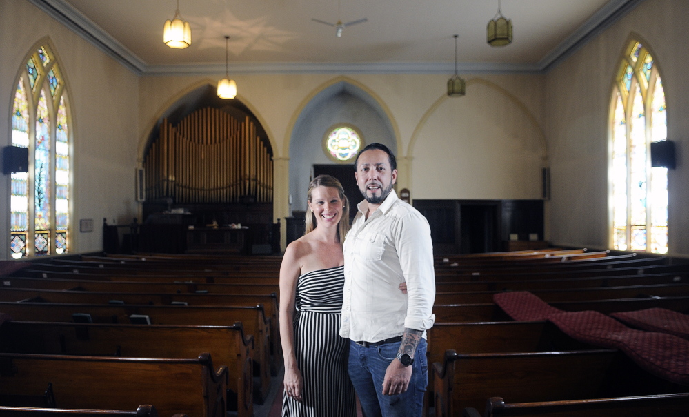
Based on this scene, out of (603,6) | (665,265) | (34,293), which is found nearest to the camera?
(34,293)

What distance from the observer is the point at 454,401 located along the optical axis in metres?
1.99

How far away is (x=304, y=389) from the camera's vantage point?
1619 millimetres

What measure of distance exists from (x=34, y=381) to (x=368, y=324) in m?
1.59

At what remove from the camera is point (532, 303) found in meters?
2.96

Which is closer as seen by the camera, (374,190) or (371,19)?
(374,190)

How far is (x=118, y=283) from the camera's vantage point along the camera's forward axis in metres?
4.25

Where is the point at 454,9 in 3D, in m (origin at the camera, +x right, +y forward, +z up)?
(1.91, 8.21, 3.44)

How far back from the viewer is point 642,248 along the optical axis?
7.72 m

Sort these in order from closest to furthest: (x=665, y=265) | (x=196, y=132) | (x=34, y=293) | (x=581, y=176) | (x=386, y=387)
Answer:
(x=386, y=387) → (x=34, y=293) → (x=665, y=265) → (x=581, y=176) → (x=196, y=132)

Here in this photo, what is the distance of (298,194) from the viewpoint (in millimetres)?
12391

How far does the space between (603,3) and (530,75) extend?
10.8ft

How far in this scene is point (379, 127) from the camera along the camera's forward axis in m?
12.5

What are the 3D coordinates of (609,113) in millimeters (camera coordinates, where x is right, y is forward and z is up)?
(4771, 8539, 1715)

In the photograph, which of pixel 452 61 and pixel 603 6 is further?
pixel 452 61

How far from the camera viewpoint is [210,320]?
3129mm

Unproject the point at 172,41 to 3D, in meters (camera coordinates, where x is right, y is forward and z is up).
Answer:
(-2.37, 6.54, 2.30)

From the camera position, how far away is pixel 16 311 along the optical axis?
11.0ft

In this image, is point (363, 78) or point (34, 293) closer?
point (34, 293)

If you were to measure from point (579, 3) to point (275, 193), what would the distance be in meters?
7.18

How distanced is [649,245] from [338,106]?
7782 millimetres

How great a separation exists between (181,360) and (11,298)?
2.95m

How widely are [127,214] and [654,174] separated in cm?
1032
